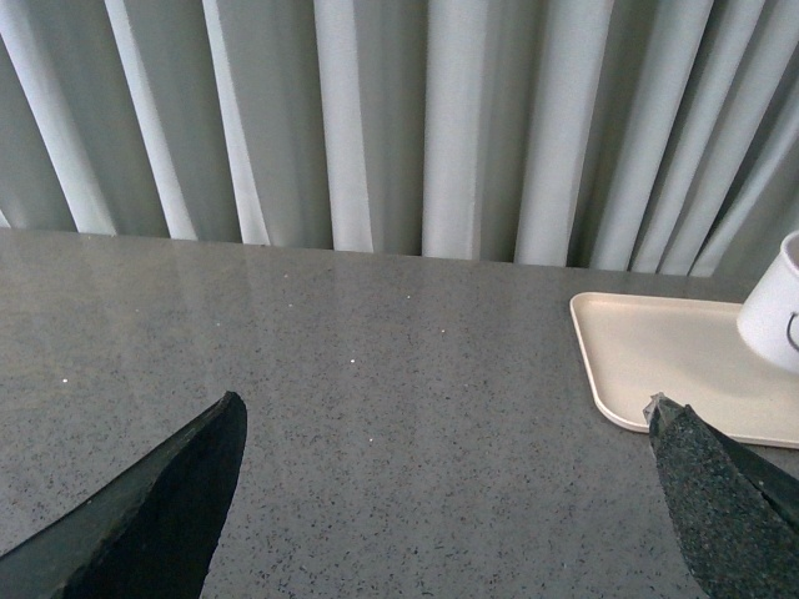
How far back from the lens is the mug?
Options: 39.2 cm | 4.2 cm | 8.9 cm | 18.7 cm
39.2 cm
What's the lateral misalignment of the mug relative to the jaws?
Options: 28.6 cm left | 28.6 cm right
28.6 cm right
